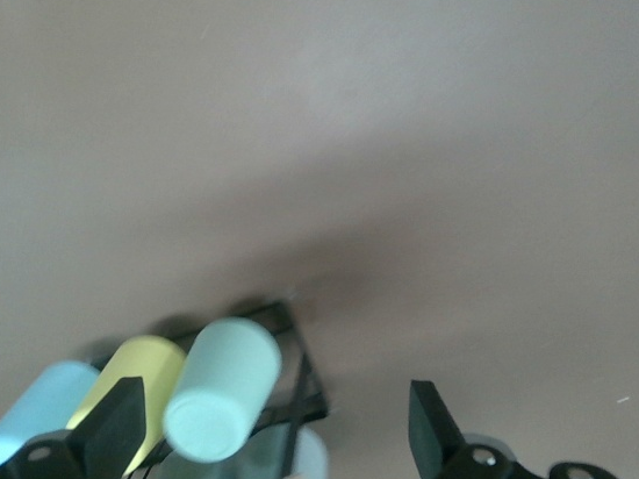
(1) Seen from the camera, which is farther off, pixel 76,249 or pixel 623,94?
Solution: pixel 76,249
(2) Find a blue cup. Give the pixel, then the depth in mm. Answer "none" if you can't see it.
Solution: 35,412, 333 mm
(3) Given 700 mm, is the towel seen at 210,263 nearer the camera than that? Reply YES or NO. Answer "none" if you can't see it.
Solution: none
